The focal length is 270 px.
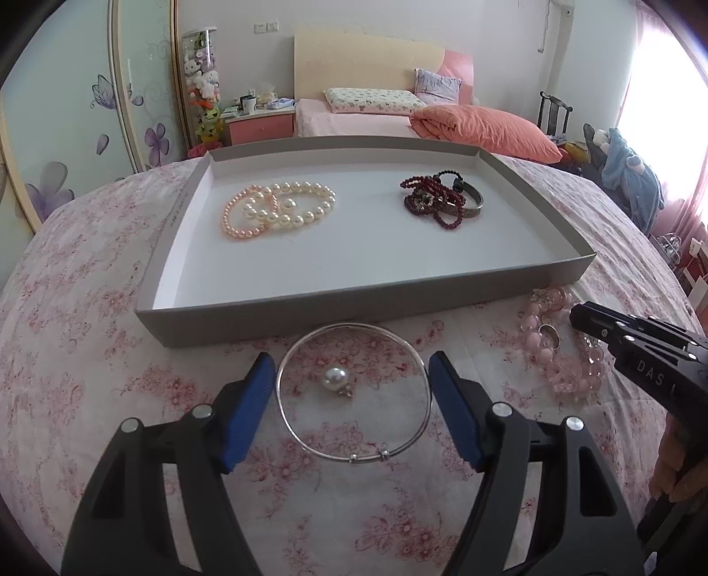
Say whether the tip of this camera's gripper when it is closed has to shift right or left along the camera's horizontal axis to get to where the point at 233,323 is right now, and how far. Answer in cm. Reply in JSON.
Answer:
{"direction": "left", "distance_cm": 5.6}

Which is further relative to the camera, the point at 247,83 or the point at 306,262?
the point at 247,83

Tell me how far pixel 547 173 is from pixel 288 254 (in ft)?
1.605

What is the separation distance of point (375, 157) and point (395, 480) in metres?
0.288

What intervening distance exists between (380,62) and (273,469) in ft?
7.454

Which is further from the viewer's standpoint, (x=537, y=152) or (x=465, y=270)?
(x=537, y=152)

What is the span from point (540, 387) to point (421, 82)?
2.232 metres

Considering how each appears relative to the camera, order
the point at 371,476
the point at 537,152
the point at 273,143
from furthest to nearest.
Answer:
the point at 537,152
the point at 273,143
the point at 371,476

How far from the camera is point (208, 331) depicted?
12.1cm

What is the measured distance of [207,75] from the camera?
3.926ft

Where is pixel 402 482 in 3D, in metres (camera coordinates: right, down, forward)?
(0.021, 0.084, 0.096)

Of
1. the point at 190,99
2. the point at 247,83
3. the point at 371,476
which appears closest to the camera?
the point at 371,476

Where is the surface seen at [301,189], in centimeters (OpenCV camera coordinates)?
(-4.5, -8.7, 22.5)

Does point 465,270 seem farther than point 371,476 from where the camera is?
Yes

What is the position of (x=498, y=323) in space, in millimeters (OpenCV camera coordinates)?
(92, 21, 154)

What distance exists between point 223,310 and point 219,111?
2037 millimetres

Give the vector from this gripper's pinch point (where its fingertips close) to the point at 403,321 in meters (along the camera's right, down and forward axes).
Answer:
(0.029, -0.016, 0.020)

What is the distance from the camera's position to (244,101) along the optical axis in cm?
141.4

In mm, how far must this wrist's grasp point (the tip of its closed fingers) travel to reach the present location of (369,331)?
21

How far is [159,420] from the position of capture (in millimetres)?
100

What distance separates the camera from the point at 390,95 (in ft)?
5.018

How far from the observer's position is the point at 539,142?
961 mm

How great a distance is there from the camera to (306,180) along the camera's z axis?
0.243m

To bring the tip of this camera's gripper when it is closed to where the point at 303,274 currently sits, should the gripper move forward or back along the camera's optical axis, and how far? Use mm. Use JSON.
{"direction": "forward", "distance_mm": 38}

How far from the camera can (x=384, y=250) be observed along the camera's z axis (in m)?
0.187

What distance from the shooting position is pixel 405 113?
4.873 ft

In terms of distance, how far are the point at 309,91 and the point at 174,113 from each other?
100.9 cm
